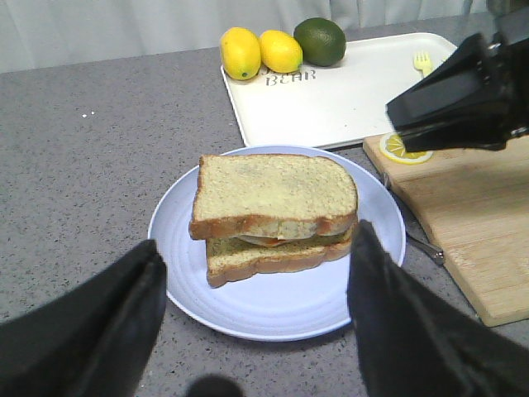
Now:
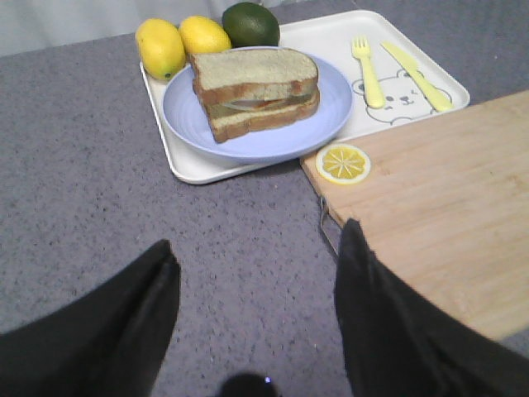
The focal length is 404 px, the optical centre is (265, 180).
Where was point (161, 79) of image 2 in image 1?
[238, 79]
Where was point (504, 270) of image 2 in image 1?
out of view
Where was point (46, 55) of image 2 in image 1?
[141, 60]
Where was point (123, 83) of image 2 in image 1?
[205, 83]
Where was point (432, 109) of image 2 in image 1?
hidden
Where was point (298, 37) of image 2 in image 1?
[364, 53]
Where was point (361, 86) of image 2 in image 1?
hidden
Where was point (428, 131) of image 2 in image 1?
hidden
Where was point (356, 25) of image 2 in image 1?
[418, 44]
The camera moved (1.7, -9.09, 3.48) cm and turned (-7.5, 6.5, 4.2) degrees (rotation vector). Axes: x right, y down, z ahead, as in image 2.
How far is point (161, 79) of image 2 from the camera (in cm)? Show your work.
Same point in image 1: (238, 79)
Lens distortion: small
Corrected for the turn = (238, 79) rotated by (7.5, -6.5, -4.2) degrees = (179, 23)
Shift in y = 23 - 79 = -56 px
Pixels from centre = 23 - 180 = -157 px
Depth = (focal length × move down - pixels from centre × move ahead) / shift = (404 × (-9.09) - (-157) × 3.48) / (-56) = (-3672.36 - (-546.36)) / (-56) = -3126 / (-56) = 55.8 cm
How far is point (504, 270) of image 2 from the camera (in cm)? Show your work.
Same point in image 1: out of view, so can't triangulate
Depth by eye ≈ 34.7 cm
